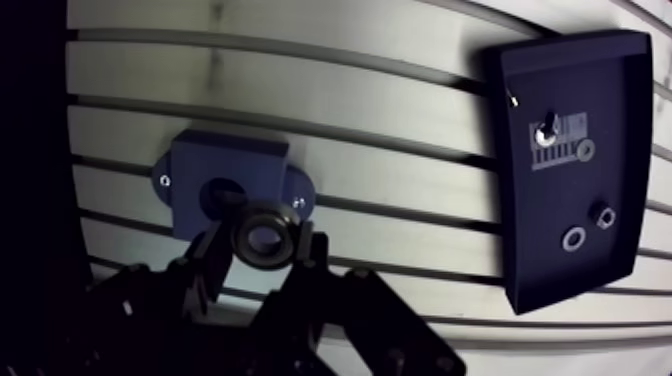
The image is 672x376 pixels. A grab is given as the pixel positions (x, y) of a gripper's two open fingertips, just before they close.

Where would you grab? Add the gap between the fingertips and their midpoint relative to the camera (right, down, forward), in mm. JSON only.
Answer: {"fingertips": [[585, 232], [615, 195]], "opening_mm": 41, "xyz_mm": [221, 13, 259]}

